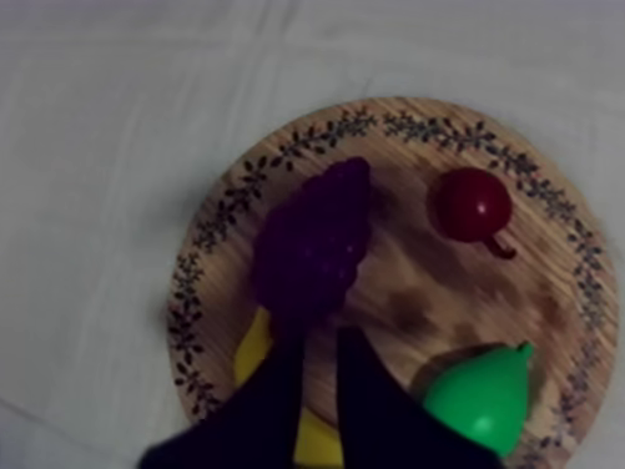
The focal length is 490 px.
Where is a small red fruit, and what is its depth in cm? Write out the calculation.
Pixel: (470, 203)
Edge pixels: (434, 191), (508, 220)
Apparent size = √((508 - 434)² + (220 - 191)²) = 79 px
True size ≈ 4.9 cm
Depth = focal length × true size / apparent size = 490 × 4.9 / 79 = 30.4 cm
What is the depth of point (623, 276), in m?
0.31
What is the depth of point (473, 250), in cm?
31.4
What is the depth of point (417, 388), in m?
0.30
